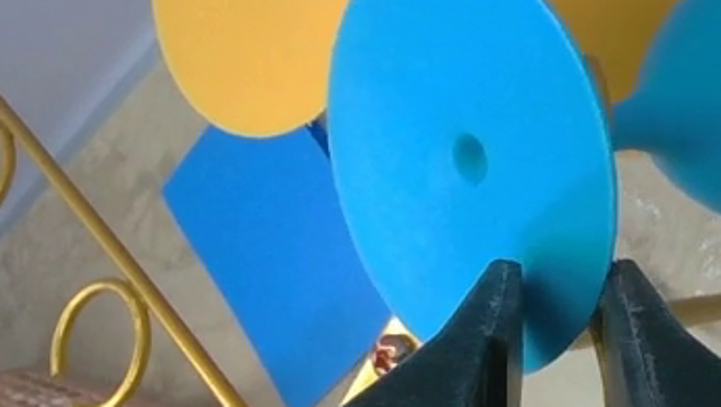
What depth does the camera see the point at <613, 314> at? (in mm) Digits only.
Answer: 113
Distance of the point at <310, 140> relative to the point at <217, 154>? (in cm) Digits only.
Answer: 10.3
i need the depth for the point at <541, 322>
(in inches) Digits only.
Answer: 5.6
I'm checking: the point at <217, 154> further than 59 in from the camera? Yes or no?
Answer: No.
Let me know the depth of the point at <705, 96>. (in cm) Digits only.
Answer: 16.1
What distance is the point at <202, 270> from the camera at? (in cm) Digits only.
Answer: 78.2
